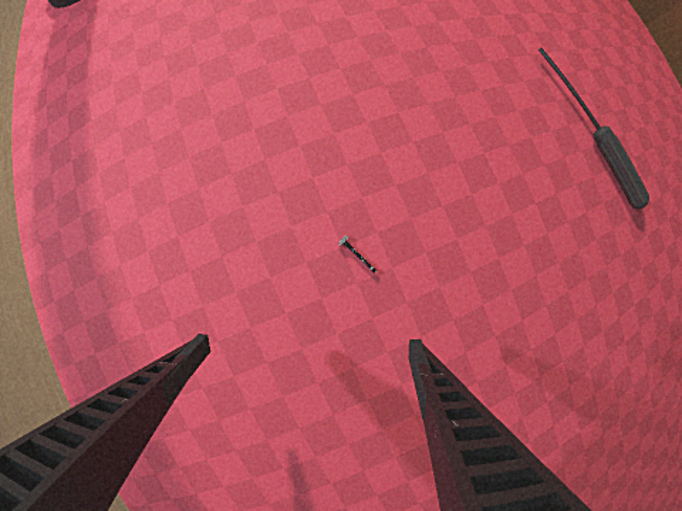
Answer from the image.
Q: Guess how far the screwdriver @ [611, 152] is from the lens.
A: roughly 20.3cm
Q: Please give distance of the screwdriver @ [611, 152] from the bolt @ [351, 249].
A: roughly 21.4cm
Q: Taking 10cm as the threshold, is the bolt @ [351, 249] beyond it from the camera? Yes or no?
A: yes
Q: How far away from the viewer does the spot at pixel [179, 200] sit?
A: roughly 19.5cm
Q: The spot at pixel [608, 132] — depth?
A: roughly 20.0cm
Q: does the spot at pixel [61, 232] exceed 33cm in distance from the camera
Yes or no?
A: no
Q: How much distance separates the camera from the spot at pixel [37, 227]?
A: roughly 18.7cm
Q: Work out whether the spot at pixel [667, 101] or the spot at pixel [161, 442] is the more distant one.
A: the spot at pixel [667, 101]
